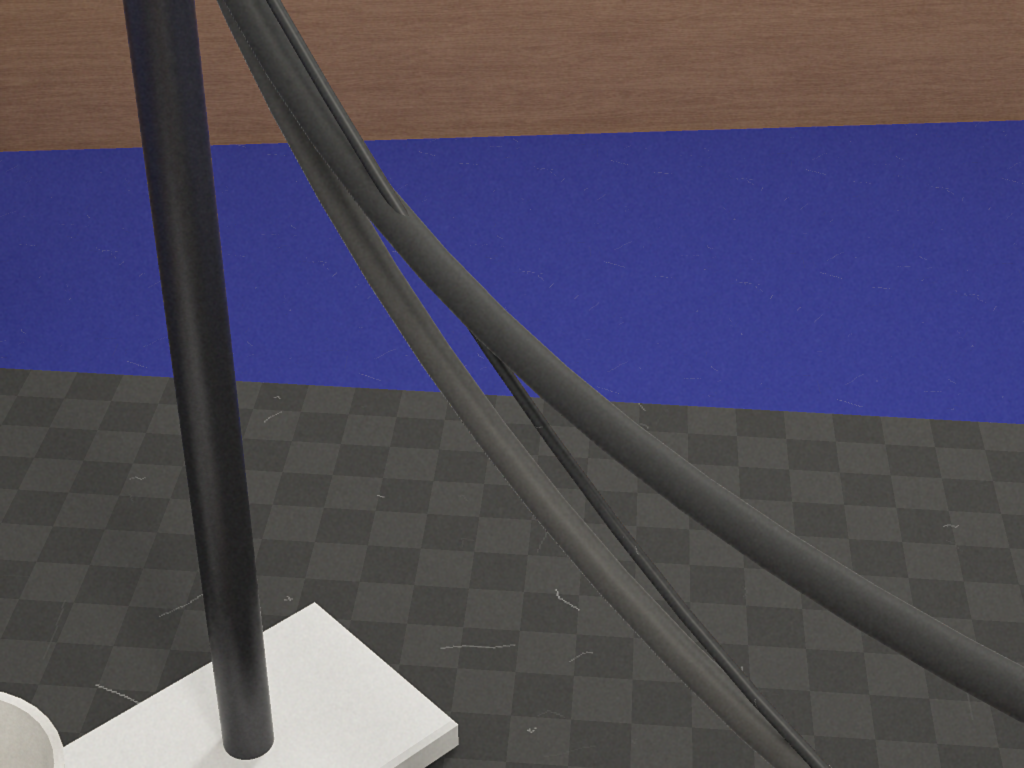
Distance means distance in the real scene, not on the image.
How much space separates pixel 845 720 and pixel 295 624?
0.22 m

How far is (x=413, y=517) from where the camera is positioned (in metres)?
0.73

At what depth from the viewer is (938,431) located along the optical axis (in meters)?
0.79

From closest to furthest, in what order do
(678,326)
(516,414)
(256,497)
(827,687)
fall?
1. (827,687)
2. (256,497)
3. (516,414)
4. (678,326)

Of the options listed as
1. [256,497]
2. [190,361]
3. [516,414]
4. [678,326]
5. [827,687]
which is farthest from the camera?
[678,326]

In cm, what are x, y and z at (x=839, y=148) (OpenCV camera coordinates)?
(60.1, -43.2, 301.5)

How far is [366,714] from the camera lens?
0.62 metres

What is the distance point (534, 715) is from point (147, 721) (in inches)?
5.77

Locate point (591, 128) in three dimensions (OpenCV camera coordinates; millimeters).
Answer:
(147, -474, 3046)

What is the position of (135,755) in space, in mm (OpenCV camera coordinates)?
(-137, 135, 598)

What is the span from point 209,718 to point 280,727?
27 mm

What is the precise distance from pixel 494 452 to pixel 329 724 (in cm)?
25.3

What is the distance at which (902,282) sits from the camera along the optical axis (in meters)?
2.64

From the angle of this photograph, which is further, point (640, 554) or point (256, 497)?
point (256, 497)

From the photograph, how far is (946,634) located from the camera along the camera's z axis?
30.7 cm

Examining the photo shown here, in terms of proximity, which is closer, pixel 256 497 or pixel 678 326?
pixel 256 497

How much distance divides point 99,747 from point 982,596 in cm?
36.4

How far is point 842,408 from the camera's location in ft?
7.76

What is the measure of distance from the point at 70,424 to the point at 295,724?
0.790 feet

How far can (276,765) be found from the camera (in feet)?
1.95

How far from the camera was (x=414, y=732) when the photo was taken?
609 mm

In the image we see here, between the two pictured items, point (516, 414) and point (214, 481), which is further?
point (516, 414)

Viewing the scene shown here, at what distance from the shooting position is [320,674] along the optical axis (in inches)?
24.88
